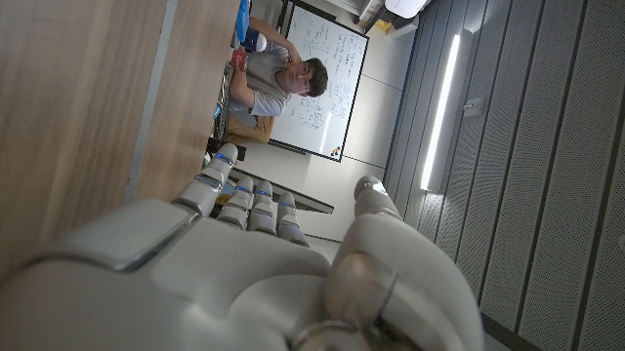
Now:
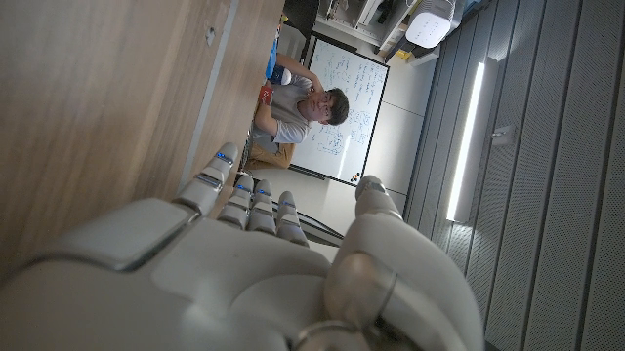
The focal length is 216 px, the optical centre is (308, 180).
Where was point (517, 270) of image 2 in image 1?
[479, 231]
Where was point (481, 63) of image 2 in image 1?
[457, 35]
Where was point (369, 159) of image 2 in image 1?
[349, 133]
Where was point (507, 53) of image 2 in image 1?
[481, 25]
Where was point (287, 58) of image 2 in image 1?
[263, 24]
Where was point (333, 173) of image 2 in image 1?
[314, 147]
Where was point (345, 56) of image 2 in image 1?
[324, 24]
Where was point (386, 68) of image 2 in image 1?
[365, 39]
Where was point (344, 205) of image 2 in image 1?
[325, 180]
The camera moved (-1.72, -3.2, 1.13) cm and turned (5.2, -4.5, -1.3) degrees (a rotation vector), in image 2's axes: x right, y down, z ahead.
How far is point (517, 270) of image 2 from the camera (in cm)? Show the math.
Match in image 1: (479, 231)
Lens distortion: small, but non-square pixels can throw off triangulation
Depth ≈ 123.7 cm
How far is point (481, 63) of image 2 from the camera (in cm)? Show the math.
Match in image 1: (457, 35)
Lens distortion: small, but non-square pixels can throw off triangulation
Depth ≈ 165.3 cm
